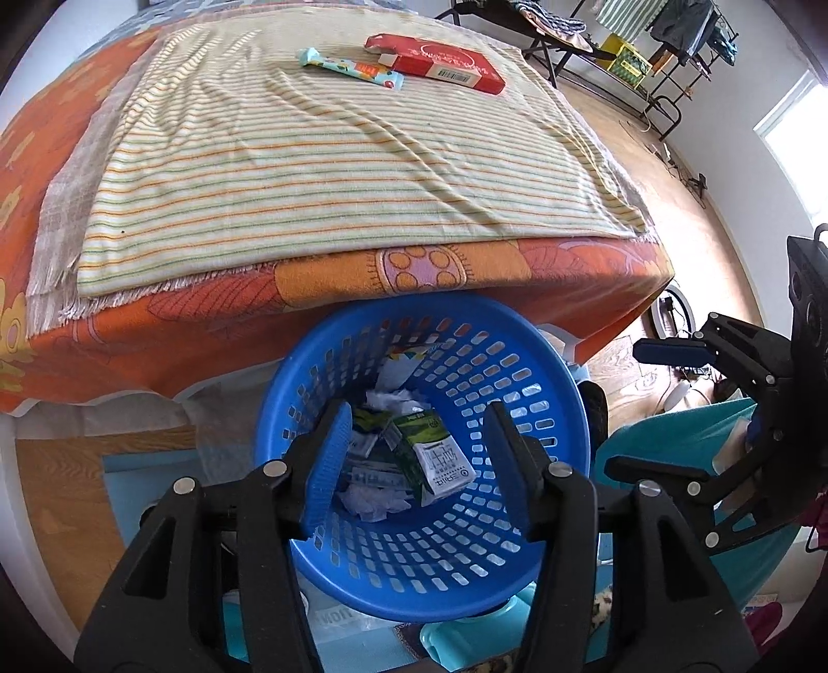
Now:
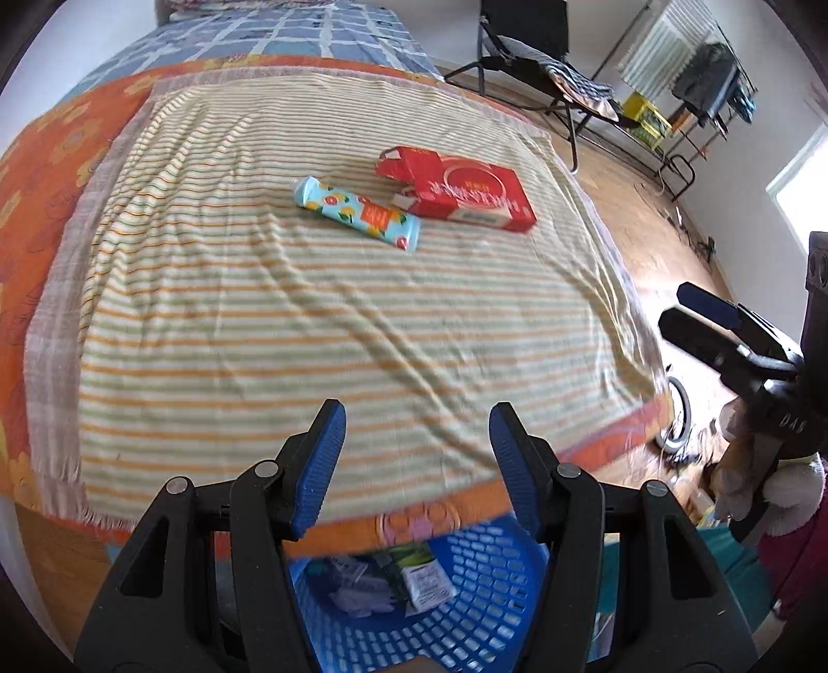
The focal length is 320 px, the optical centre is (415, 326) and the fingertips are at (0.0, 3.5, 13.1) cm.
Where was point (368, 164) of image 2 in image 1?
[357, 48]
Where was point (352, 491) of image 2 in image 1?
[350, 226]
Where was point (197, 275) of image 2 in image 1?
[220, 105]
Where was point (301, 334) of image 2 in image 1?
[308, 123]
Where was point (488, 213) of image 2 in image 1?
[460, 71]
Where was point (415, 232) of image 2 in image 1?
[400, 80]
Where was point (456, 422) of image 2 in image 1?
[447, 184]
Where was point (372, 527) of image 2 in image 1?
[372, 265]
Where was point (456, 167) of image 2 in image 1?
[430, 45]
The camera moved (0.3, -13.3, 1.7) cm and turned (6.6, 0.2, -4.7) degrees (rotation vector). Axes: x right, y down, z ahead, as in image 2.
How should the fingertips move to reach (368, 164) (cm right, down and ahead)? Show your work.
Match in image 1: (357, 48)
Lens distortion: too large to triangulate
Depth ≈ 26.6 cm
Right of the camera ≈ -4.3 cm
Down from the camera ≈ -15.0 cm
From the fingertips = (right, down, depth) - fingertips = (-4.3, -15.0, 26.6) - (0.0, 3.5, 13.1) = (-4.3, -18.5, 13.5) cm
Between the fingers? no
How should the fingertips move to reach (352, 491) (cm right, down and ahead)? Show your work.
Match in image 1: (350, 226)
Lens distortion: too large to triangulate
Depth ≈ 16.1 cm
Right of the camera ≈ -3.6 cm
Down from the camera ≈ 9.3 cm
From the fingertips = (right, down, depth) - fingertips = (-3.6, 9.3, 16.1) - (0.0, 3.5, 13.1) = (-3.6, 5.8, 3.0) cm
Between the fingers? no
